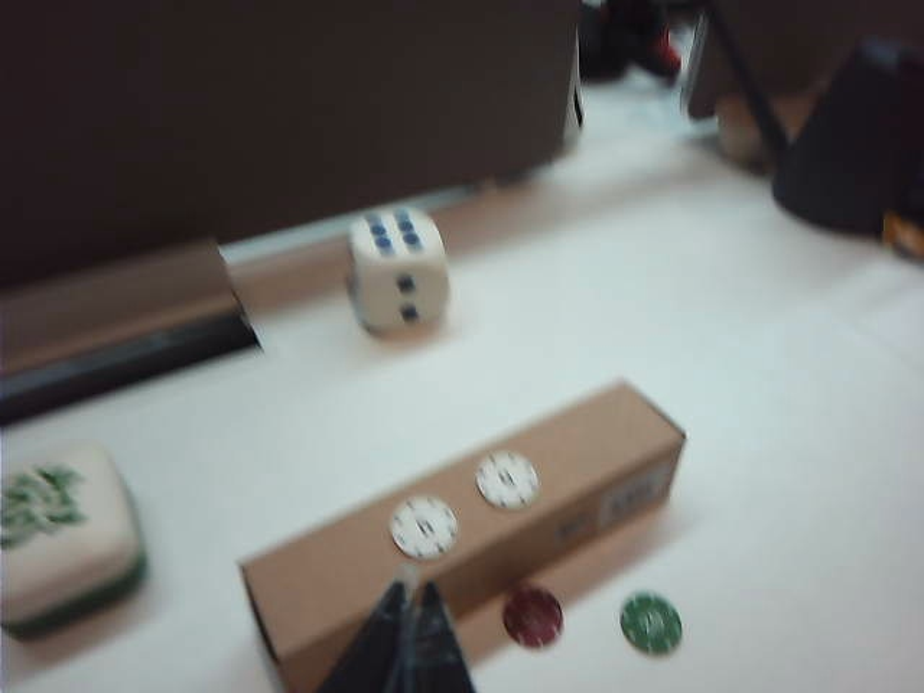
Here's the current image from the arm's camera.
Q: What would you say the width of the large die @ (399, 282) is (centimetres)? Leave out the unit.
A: 8.1
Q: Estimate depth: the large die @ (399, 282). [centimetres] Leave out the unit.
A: 57.3
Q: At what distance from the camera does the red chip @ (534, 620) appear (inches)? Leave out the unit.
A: 16.5
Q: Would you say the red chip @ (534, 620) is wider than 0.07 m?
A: No
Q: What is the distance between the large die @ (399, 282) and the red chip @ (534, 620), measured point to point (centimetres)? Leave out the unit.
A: 29.7
